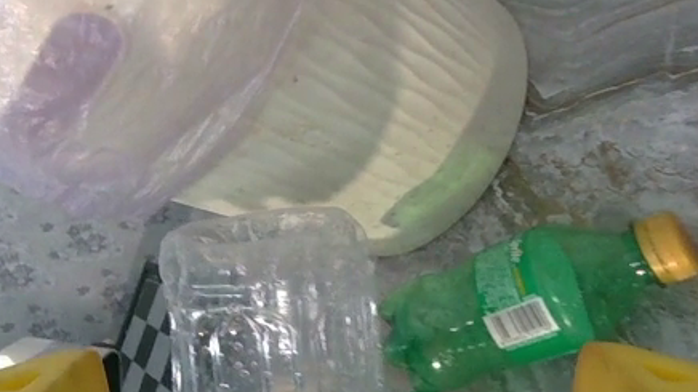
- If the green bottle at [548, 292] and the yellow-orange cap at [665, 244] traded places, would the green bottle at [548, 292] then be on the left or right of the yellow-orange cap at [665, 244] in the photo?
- Right
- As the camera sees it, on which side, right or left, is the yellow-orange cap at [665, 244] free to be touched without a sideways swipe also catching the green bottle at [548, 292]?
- Right
